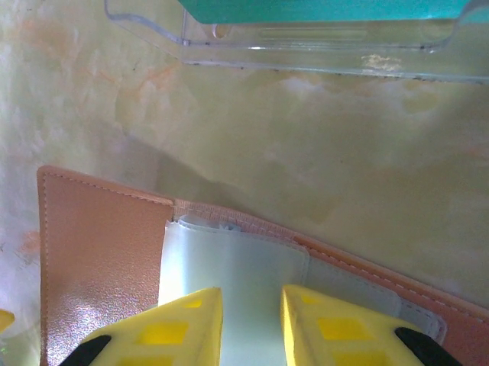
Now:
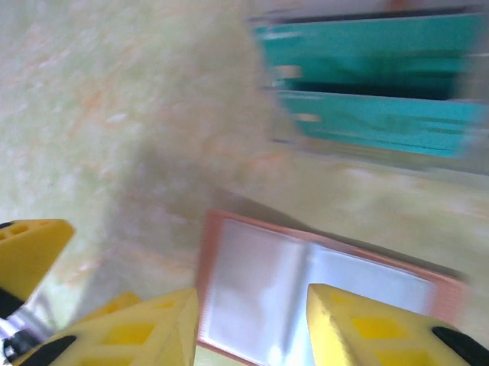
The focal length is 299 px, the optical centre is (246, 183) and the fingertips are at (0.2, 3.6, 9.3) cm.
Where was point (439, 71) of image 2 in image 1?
out of view
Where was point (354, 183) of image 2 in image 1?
[291, 108]
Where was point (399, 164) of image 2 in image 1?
[383, 52]
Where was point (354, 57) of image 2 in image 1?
out of view
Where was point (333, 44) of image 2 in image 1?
out of view
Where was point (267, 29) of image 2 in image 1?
out of view
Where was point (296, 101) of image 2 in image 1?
out of view
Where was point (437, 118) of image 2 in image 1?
out of view
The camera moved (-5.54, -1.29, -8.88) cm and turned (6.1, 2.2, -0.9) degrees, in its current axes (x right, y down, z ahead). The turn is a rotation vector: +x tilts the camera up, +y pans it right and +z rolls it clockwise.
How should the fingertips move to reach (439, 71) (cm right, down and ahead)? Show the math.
Match in image 1: out of view, so can't triangulate
Depth by eye: about 11.5 cm
Right of the camera = (x - centre x) * depth / focal length = (439 - 246) * 11.5 / 299 = 7.4 cm
Down from the camera = (y - centre y) * depth / focal length = (71 - 183) * 11.5 / 299 = -4.3 cm
Offset = (right, down, depth) - fingertips = (7.4, -4.3, 11.5) - (0.2, 3.6, 9.3) = (7.2, -7.9, 2.2) cm
Between the fingers? no
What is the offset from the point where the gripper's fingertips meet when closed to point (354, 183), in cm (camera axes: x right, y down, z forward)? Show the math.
Match in image 1: (291, 108)
Lens distortion: small
With the camera's turn undone = (291, 108) rotated by (-6.1, -2.2, 0.9) degrees = (279, 142)
Shift in x = 279 - 354 = -75 px
Pixels from centre = 279 - 246 = 33 px
Depth = (focal length * move right - pixels from centre * move ahead) / shift = (299 * (-5.54) - 33 * (-8.88)) / (-75) = (-1656.46 - (-293.04)) / (-75) = -1363.42 / (-75) = 18.2 cm
Right of the camera = (x - centre x) * depth / focal length = (354 - 246) * 18.2 / 299 = 6.6 cm
Down from the camera = (y - centre y) * depth / focal length = (183 - 183) * 18.2 / 299 = 0.0 cm
Offset = (right, down, depth) - fingertips = (6.6, 0.0, 18.2) - (0.2, 3.6, 9.3) = (6.4, -3.6, 8.9) cm
Between the fingers? no
